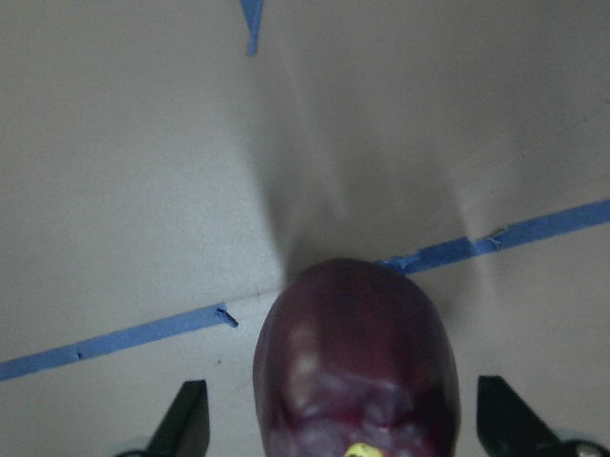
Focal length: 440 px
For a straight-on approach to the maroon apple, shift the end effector 0.1 inches to the right and 0.7 inches up.
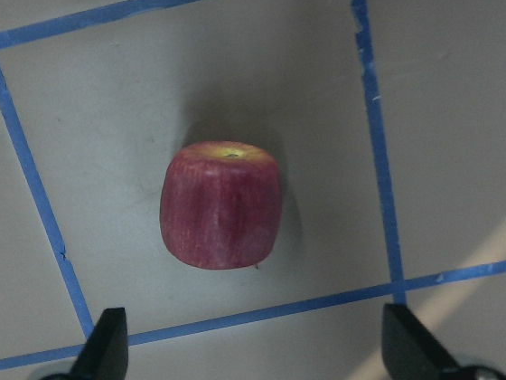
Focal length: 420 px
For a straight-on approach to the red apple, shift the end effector 0.5 inches to the left and 1.4 inches up.
